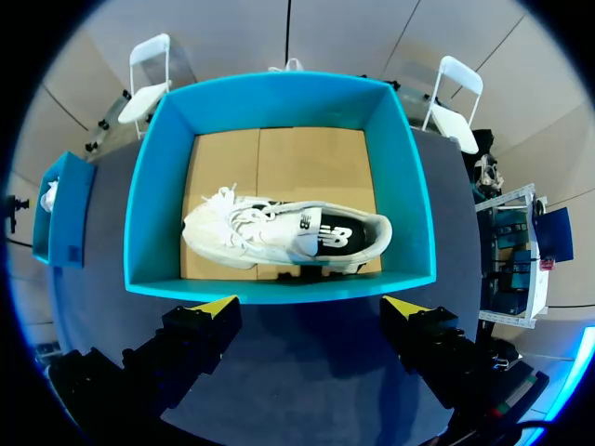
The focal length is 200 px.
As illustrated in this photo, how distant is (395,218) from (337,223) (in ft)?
0.30

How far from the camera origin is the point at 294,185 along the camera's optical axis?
0.33m

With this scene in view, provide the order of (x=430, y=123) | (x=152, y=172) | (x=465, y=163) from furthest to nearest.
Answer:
1. (x=430, y=123)
2. (x=465, y=163)
3. (x=152, y=172)

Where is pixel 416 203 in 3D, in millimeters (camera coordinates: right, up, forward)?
(133, 32, 222)

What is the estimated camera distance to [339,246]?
27.4 cm

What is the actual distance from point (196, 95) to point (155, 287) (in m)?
0.29

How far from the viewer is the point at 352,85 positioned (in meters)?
0.24

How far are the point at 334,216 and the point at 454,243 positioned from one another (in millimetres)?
308

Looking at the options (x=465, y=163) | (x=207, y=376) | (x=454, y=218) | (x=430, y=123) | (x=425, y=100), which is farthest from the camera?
(x=425, y=100)

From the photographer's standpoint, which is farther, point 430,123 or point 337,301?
point 430,123

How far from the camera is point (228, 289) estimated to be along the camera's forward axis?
0.663 feet

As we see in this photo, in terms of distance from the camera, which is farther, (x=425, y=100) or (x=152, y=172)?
(x=425, y=100)

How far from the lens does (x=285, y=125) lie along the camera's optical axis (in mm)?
343

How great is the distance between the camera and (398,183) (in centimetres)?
26.1

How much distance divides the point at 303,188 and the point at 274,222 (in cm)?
13.0

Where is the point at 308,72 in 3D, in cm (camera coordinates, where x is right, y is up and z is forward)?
(-0.4, 22.7, 22.0)

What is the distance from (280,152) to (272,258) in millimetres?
208

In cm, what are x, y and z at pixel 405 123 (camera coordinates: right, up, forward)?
(13.3, 14.7, 22.2)

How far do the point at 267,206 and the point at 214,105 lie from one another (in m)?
0.22

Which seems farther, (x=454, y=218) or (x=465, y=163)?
(x=465, y=163)

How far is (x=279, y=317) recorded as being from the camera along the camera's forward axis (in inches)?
11.65

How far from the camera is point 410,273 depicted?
0.773 feet

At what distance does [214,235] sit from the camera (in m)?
0.23
